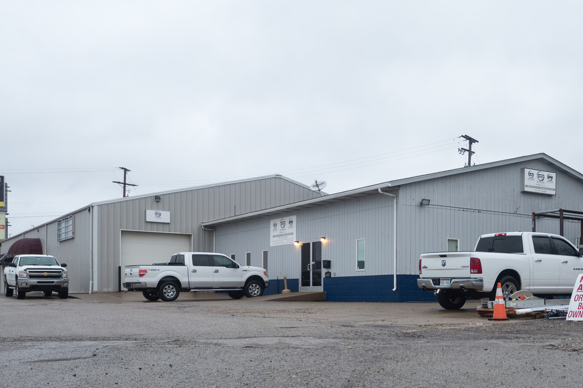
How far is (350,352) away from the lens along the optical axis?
7288 mm

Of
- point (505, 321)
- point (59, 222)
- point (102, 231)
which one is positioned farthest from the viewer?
point (59, 222)

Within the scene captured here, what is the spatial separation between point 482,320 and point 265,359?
6568mm

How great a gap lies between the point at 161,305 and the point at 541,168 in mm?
15162

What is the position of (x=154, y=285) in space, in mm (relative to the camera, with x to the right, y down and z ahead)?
(-4670, 3124, 22036)

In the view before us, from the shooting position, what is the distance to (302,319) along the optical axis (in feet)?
42.2

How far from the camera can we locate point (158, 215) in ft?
101

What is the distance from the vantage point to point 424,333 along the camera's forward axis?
9.36 m

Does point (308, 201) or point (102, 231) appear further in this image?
point (102, 231)

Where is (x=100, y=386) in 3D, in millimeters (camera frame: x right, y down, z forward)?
(-1662, 1684, 5615)

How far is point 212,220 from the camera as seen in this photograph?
105ft

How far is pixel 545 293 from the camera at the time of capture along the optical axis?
602 inches

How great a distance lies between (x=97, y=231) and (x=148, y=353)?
2253 cm

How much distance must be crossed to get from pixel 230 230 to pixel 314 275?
7897mm

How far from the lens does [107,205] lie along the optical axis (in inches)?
1154

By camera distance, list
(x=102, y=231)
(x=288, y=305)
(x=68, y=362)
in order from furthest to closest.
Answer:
1. (x=102, y=231)
2. (x=288, y=305)
3. (x=68, y=362)

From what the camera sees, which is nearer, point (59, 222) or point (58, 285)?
point (58, 285)

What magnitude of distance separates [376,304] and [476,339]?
452 inches

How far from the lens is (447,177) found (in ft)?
70.7

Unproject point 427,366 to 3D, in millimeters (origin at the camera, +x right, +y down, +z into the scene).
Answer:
(1343, 1697, 6168)

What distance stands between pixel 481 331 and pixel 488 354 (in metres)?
2.90

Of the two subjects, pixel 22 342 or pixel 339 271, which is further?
pixel 339 271

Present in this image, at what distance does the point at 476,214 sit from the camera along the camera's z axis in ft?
73.2
